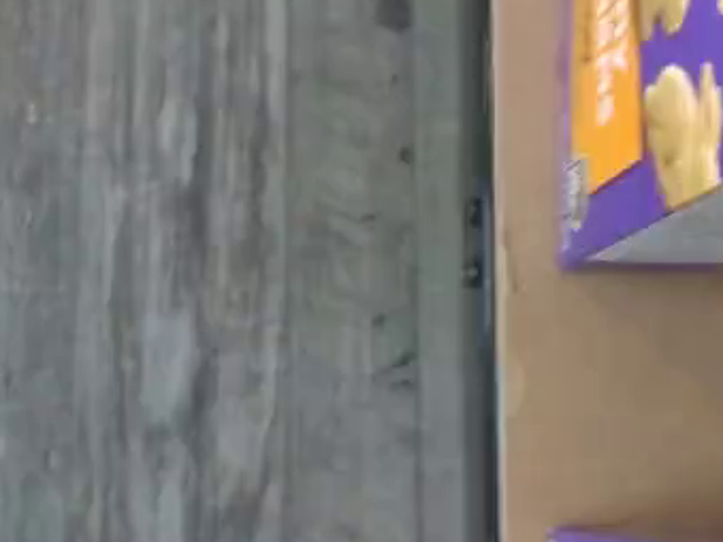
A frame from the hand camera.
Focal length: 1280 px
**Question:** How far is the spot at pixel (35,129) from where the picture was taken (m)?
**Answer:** 0.464

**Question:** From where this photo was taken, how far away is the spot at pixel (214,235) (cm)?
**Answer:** 46.6

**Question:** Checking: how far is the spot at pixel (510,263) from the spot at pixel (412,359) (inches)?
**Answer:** 3.0

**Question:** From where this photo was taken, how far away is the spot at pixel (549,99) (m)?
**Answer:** 0.417

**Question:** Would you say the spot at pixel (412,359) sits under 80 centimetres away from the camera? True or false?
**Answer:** true

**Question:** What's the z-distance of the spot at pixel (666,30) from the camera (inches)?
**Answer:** 12.2

